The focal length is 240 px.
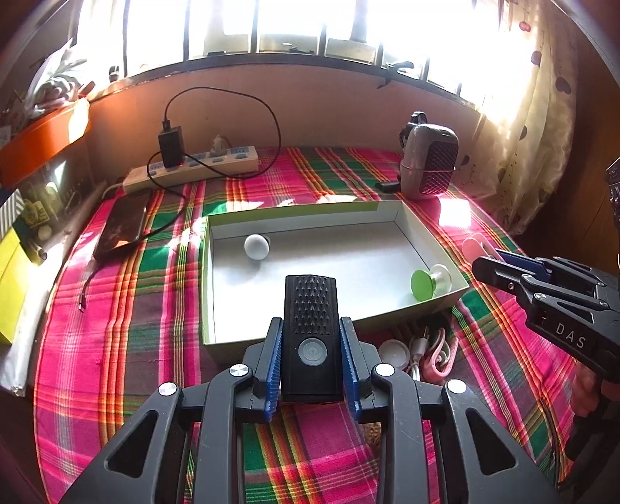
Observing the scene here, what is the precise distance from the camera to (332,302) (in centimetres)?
11.8

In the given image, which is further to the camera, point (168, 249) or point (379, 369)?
point (168, 249)

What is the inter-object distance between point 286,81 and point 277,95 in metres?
0.04

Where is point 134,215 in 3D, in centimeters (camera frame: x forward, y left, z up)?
(26.4, 24.6, 6.7)

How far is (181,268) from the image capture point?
0.737 feet

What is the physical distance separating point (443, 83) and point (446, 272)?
604 mm

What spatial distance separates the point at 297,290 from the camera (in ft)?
0.39

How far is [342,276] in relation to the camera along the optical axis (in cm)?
23.8

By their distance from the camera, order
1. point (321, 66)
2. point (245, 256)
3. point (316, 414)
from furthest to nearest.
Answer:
point (321, 66)
point (245, 256)
point (316, 414)

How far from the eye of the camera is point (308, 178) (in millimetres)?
385

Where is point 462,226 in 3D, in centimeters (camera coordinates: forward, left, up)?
(33.8, -25.5, 6.2)

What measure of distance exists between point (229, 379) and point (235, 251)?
189 mm

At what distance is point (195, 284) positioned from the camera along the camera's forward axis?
21.4 cm

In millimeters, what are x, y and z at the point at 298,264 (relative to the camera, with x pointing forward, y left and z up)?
(242, 11, -1)

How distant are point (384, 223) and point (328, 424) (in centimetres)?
25.0

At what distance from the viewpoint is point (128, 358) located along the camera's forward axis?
15.2cm

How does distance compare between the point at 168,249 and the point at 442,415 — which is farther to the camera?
the point at 168,249

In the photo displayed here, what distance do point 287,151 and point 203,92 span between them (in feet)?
0.74

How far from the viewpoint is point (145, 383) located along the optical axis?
0.14 meters

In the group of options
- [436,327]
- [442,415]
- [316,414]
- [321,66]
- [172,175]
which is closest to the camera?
[442,415]

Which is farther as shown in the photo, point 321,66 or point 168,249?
point 321,66

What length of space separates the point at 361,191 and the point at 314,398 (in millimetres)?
340

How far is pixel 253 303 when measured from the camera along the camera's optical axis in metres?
0.21
